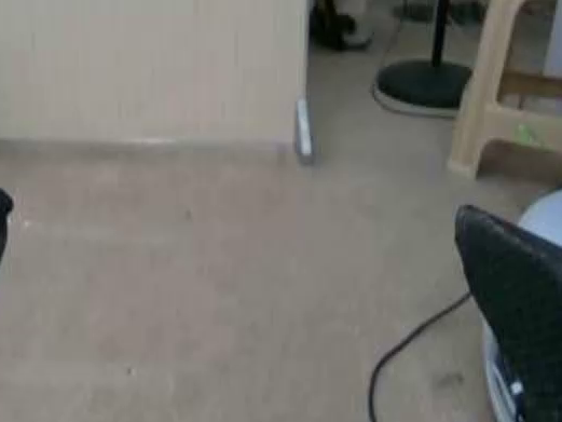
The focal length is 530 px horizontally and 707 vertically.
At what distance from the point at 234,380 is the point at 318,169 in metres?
0.708

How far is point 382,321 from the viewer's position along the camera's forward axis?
0.967 meters

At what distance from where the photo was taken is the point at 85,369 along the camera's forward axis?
81.2 cm

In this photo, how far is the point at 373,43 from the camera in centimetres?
255.7

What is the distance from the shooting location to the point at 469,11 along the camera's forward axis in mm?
3033

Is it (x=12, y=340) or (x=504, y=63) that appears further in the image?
(x=504, y=63)

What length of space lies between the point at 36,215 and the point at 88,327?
0.403 meters

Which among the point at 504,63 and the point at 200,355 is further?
the point at 504,63

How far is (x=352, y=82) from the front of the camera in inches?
81.59

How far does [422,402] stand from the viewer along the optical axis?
825mm

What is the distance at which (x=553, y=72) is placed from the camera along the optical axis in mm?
1647

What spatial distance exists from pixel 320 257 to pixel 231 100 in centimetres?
55.5

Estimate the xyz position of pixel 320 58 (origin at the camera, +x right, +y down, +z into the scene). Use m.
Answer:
(0.159, -0.486, 2.334)

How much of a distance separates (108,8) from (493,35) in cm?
98.8

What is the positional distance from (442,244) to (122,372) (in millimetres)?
717

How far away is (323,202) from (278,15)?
16.79 inches

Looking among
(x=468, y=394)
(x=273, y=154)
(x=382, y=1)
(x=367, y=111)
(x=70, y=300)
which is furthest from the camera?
(x=382, y=1)

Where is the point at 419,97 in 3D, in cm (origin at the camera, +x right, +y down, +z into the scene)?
(44.8, -28.1, 186.7)

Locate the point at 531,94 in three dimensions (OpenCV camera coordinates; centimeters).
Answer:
(66.4, -23.4, 155.5)

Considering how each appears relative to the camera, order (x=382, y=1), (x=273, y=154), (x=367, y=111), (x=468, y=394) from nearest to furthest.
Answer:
(x=468, y=394) → (x=273, y=154) → (x=367, y=111) → (x=382, y=1)

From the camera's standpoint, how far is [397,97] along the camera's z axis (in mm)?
1923

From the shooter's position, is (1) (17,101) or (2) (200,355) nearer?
(2) (200,355)

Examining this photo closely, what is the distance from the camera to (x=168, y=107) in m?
1.523
